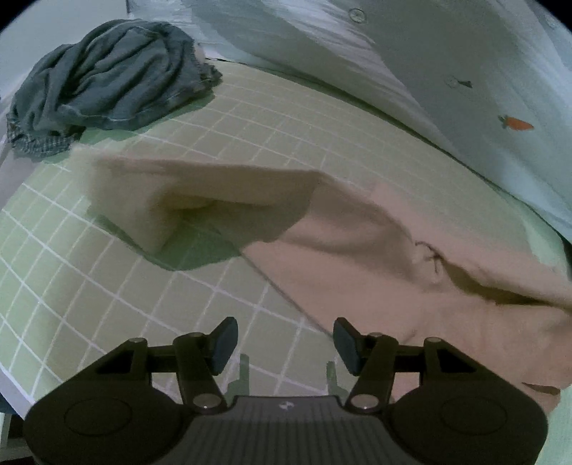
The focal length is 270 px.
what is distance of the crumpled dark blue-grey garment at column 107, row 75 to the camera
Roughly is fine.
225 mm
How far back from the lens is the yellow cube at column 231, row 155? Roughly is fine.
This image doesn't seem to have a yellow cube in it.
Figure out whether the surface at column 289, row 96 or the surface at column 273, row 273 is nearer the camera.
the surface at column 273, row 273
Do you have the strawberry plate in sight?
no
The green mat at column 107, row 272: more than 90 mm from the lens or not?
yes
